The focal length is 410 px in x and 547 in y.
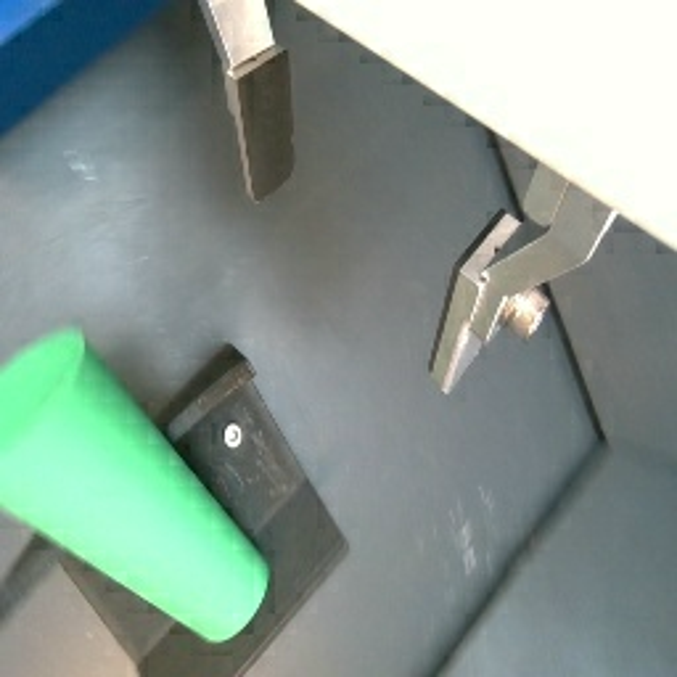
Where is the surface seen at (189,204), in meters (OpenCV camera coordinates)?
(-0.079, -0.056, 0.229)

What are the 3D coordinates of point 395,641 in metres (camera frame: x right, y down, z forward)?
(0.045, 0.158, 0.284)

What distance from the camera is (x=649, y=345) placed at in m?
0.295

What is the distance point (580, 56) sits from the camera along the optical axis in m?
0.063

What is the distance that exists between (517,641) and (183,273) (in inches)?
11.40

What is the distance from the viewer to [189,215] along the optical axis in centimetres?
22.9

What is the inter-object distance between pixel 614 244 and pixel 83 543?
0.328 metres

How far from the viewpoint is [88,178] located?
21.2cm

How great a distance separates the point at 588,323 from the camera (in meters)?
0.306

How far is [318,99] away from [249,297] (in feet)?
0.329

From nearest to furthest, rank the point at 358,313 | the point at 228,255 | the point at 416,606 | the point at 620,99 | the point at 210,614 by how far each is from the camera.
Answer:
the point at 620,99 < the point at 210,614 < the point at 228,255 < the point at 358,313 < the point at 416,606

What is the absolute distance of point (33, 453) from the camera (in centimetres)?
11.1

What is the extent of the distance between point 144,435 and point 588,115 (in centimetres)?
14.0

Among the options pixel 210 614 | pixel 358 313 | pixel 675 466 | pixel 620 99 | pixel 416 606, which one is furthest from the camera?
pixel 675 466

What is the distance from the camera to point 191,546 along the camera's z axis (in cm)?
16.7

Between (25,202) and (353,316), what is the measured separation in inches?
7.14

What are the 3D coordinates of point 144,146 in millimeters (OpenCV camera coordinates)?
(-100, -77, 220)

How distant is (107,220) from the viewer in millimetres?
216

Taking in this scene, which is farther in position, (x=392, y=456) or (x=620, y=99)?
(x=392, y=456)

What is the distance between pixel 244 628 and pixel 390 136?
23.6 centimetres

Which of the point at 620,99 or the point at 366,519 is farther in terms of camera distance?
the point at 366,519

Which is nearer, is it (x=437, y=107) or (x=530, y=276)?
(x=530, y=276)

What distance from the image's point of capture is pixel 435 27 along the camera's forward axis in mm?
75
